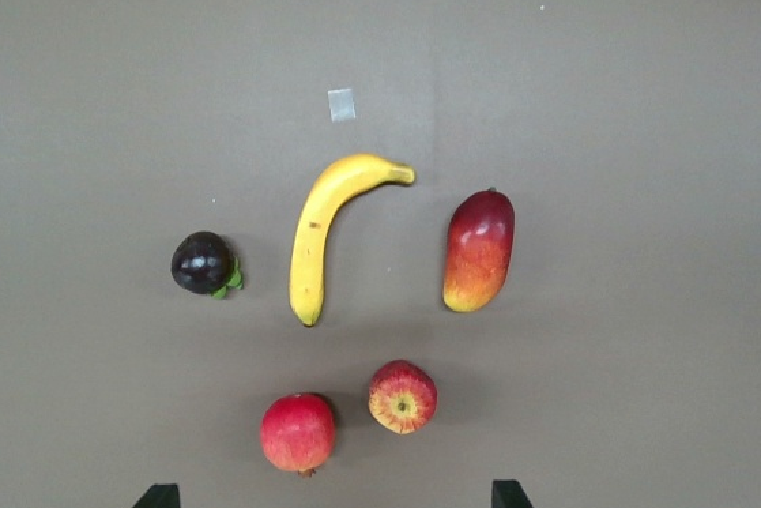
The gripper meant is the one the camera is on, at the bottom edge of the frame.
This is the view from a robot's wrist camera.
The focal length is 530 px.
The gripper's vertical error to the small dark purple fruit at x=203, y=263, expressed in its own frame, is 6.2 cm up.
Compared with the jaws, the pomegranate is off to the left.
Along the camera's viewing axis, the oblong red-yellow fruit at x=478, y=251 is 49.3 cm out.
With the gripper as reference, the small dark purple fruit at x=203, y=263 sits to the left.
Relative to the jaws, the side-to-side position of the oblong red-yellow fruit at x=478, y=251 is 10.8 cm to the right.
